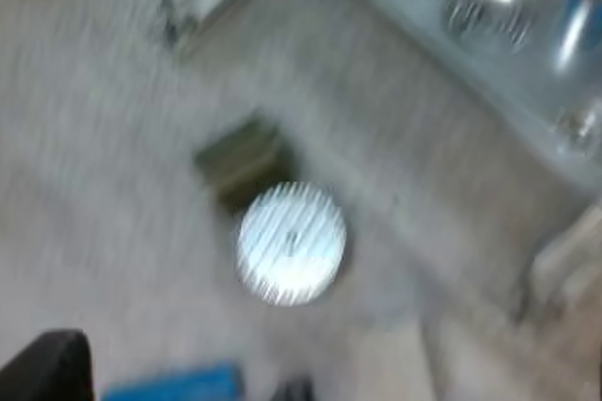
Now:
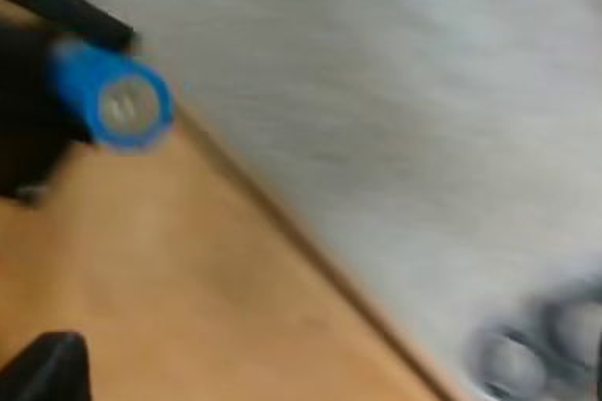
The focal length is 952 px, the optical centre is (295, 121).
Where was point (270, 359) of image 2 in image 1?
out of view
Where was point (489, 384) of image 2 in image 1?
out of view
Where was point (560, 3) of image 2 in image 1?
[186, 205]
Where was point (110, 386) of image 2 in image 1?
out of view
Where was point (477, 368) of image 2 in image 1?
out of view
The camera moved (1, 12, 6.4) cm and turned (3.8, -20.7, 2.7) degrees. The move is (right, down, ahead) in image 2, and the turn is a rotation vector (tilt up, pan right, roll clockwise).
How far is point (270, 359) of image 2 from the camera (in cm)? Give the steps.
Same point in image 1: out of view, so can't triangulate
Depth ≈ 43.0 cm
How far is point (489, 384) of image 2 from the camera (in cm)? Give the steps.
Same point in image 1: out of view, so can't triangulate
Depth ≈ 37.5 cm
